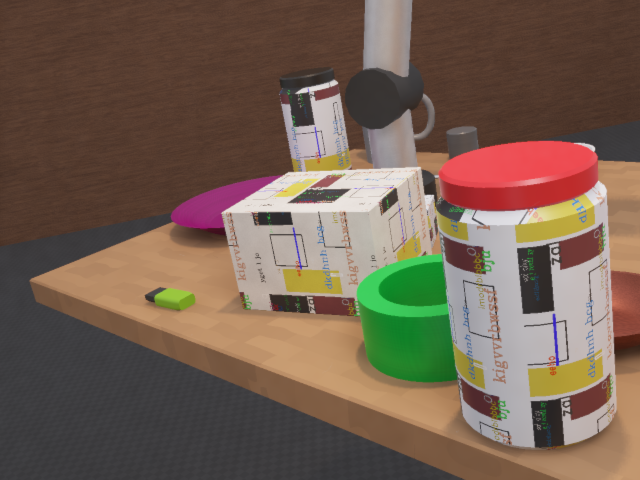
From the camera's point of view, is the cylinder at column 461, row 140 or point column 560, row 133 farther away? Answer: Point column 560, row 133
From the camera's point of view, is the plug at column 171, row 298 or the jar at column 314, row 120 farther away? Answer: The jar
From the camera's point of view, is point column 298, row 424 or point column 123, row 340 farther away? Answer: Point column 123, row 340
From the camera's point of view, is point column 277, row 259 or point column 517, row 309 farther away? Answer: Point column 277, row 259
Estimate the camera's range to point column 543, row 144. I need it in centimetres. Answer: 41.4 cm
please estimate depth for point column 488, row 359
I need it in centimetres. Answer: 39.6 cm
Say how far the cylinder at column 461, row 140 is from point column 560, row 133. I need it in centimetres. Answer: 377.8 cm
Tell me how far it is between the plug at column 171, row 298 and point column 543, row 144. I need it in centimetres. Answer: 38.8 cm
